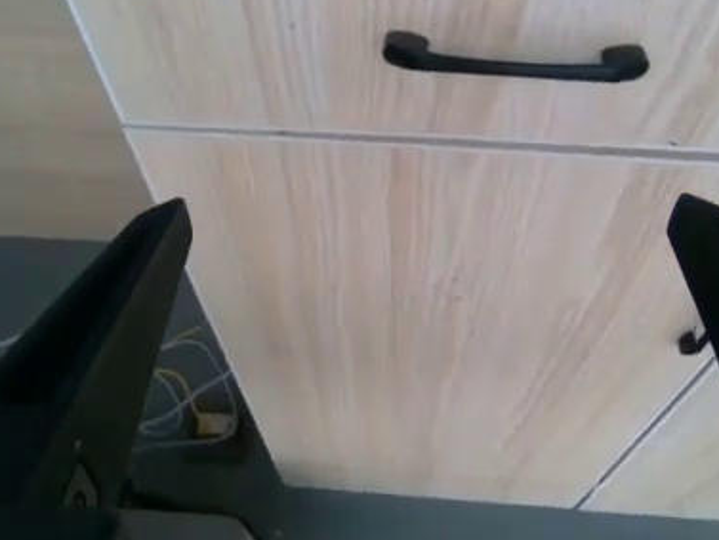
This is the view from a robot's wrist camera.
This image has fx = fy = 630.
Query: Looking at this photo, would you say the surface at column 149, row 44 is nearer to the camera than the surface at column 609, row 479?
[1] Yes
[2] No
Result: 1
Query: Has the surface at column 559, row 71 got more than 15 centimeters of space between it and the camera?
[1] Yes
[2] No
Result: 1
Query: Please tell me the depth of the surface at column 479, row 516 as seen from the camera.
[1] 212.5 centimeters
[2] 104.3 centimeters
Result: 2
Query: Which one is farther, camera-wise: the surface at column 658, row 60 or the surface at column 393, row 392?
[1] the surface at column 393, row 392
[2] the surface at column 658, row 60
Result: 1
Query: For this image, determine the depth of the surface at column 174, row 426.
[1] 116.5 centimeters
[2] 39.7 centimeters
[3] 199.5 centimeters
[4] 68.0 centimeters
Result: 1
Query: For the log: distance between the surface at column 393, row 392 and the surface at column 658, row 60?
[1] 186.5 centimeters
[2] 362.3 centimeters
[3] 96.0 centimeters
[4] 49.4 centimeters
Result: 4
